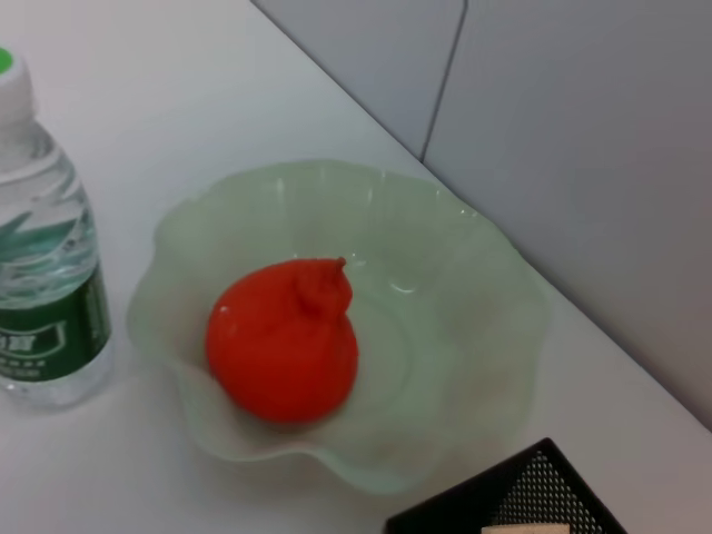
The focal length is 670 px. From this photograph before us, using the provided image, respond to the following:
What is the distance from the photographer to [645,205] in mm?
395

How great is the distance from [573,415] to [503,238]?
112 millimetres

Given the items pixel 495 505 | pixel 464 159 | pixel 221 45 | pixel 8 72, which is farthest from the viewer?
pixel 221 45

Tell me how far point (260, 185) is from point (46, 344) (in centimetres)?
15.9

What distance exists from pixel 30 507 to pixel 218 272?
0.149 meters

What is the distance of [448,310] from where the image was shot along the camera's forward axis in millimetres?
421

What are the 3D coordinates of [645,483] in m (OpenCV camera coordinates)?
(0.155, 0.118, 0.374)

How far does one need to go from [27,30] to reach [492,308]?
0.476 meters

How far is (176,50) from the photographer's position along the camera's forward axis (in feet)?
2.000

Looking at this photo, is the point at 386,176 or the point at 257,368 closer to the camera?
the point at 257,368

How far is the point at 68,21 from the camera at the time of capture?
61.2 cm

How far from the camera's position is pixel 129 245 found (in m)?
0.435

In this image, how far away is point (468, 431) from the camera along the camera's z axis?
358 millimetres

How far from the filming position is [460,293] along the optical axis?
0.418 metres

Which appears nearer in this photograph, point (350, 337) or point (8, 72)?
point (8, 72)

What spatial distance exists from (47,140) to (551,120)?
0.296m

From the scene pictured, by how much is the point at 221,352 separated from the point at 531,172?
0.246 m

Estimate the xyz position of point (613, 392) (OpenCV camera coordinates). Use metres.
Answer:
(0.153, 0.076, 0.416)

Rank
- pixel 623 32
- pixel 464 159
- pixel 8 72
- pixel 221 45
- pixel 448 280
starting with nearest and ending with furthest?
pixel 8 72 → pixel 623 32 → pixel 448 280 → pixel 464 159 → pixel 221 45

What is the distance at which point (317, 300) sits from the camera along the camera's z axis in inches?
13.04

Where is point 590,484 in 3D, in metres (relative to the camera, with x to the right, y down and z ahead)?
(0.122, 0.117, 0.368)

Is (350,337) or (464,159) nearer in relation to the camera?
(350,337)

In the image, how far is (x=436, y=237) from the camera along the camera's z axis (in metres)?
0.431
